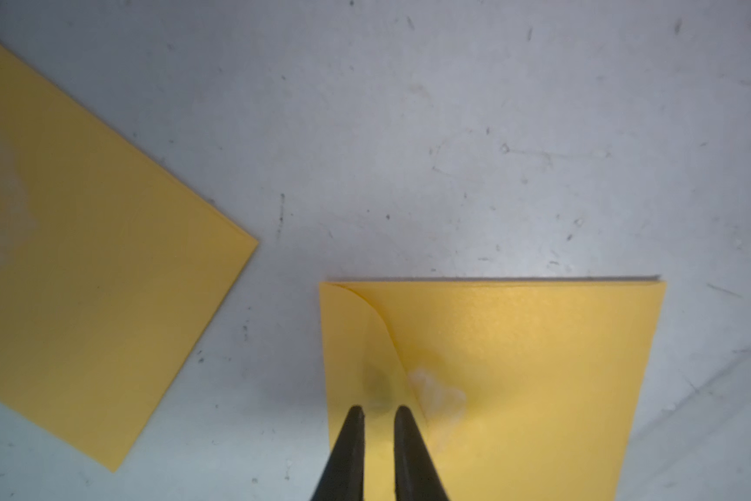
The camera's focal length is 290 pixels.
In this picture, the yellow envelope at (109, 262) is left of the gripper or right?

Left

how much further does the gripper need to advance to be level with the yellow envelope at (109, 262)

Approximately 23 millimetres

